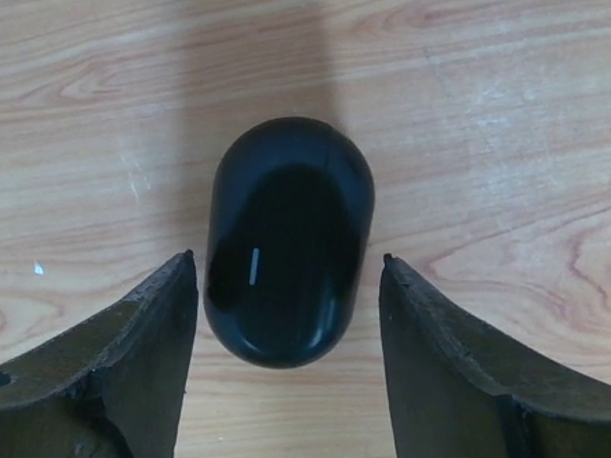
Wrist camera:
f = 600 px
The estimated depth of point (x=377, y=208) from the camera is 16.3 centimetres.
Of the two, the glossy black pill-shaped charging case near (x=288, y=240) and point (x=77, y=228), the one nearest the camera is the glossy black pill-shaped charging case near (x=288, y=240).
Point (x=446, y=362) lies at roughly 8.8 centimetres from the camera.
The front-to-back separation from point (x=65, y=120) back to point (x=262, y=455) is 4.5 centimetres.
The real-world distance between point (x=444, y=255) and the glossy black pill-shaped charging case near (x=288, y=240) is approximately 5.2 centimetres.
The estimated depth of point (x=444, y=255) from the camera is 16.9 centimetres.
